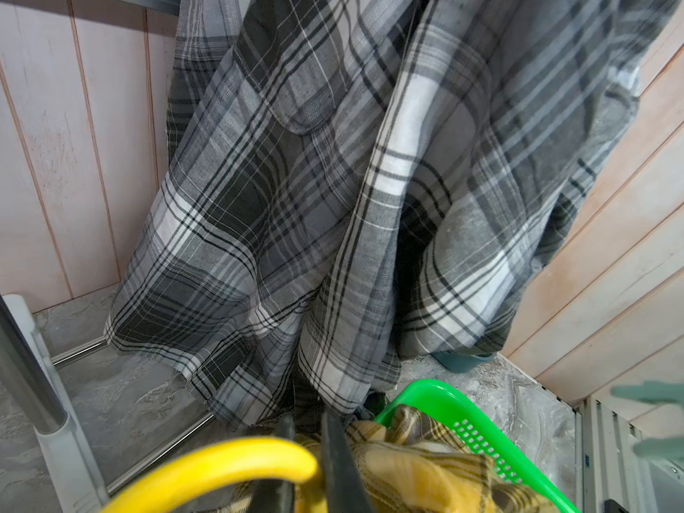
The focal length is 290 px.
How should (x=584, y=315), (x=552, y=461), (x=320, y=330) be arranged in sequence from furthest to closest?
1. (x=584, y=315)
2. (x=552, y=461)
3. (x=320, y=330)

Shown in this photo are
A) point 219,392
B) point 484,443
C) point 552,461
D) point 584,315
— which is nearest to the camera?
point 219,392

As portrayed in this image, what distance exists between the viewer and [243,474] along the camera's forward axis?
57 millimetres

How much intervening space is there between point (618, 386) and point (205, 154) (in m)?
0.820

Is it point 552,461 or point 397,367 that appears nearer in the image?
point 397,367

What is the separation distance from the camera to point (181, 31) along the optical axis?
222mm

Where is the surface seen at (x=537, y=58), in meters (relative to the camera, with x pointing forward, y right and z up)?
(0.102, 0.062, 0.059)

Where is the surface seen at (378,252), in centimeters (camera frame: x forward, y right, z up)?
(15.4, 1.8, 0.2)

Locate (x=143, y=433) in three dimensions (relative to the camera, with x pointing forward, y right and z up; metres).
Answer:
(0.303, -0.229, -0.191)

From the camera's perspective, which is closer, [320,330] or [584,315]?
[320,330]

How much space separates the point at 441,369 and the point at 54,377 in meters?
0.568

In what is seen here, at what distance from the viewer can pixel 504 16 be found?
0.342ft

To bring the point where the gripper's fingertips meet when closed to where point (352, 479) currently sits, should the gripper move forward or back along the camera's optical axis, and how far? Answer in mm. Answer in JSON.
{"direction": "back", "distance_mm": 30}

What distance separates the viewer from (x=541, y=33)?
3.88 inches

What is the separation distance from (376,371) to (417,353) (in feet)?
0.148

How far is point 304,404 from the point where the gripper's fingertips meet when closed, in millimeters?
228

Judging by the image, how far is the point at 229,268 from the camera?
257 millimetres

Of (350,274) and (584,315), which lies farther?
(584,315)

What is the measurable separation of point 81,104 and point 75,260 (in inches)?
7.97

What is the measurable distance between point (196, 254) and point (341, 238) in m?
0.142

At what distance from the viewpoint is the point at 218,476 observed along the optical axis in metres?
0.054

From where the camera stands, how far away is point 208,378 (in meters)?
0.327

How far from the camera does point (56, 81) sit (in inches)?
10.82

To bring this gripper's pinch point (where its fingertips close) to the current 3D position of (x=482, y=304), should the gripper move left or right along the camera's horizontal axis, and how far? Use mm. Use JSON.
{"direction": "right", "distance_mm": 84}

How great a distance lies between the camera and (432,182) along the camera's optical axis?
143 millimetres

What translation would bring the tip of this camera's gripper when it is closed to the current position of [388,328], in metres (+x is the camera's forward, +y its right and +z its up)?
(0.090, 0.039, 0.010)

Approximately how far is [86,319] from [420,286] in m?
0.462
